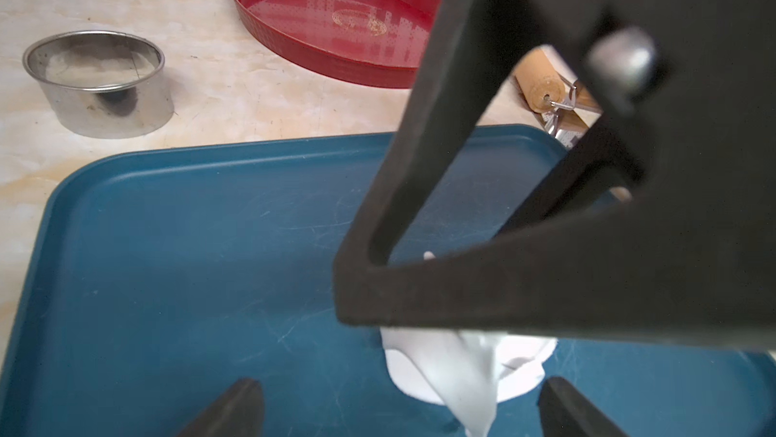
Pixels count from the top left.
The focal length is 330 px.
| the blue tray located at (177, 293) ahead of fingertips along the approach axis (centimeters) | 6.1 |
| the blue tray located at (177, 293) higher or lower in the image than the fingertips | higher |
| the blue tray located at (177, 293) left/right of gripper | left |
